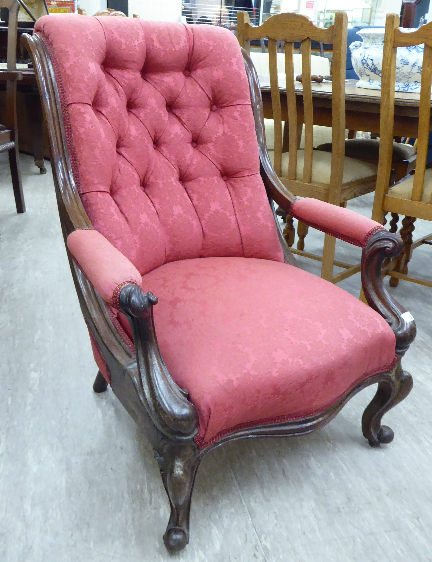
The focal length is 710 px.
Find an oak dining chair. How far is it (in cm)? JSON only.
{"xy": [309, 160], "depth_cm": 245.5}
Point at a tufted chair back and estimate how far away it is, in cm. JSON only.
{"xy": [162, 138], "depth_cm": 183.5}
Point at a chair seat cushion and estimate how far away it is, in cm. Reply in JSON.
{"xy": [260, 340], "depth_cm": 151.9}
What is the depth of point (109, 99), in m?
1.715
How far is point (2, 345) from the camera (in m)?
2.171
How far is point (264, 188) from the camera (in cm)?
192.7
